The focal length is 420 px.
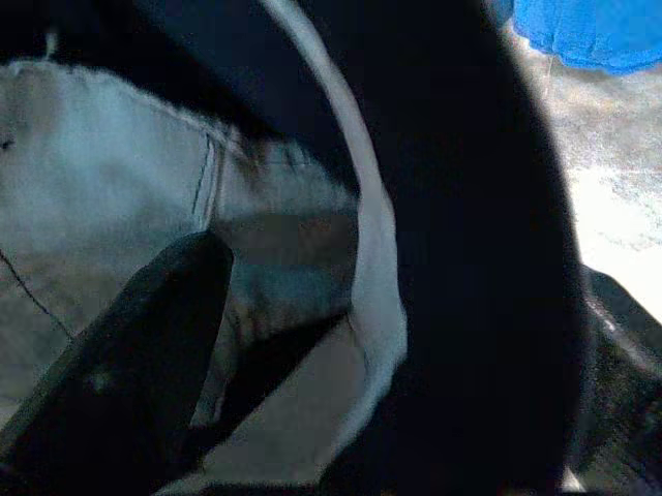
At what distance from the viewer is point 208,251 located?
93mm

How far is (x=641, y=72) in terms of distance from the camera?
71.2 cm

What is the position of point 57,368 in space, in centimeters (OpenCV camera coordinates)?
(-4.0, 1.9, 6.2)

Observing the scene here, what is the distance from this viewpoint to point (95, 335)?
64mm

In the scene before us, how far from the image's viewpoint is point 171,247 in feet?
0.322

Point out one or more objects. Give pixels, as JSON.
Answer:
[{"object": "white hanger bar", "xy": [372, 238]}]

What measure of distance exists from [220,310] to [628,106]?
2.751 ft

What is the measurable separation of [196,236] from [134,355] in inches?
1.76

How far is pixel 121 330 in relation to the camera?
6.3 cm

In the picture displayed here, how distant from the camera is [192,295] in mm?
82

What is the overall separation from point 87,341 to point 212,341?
3.1 cm

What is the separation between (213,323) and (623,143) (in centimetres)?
80.5

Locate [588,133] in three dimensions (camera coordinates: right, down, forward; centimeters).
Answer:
(44.2, -18.7, 71.9)

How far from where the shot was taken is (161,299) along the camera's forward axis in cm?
7.1

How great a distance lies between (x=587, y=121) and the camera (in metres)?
0.726
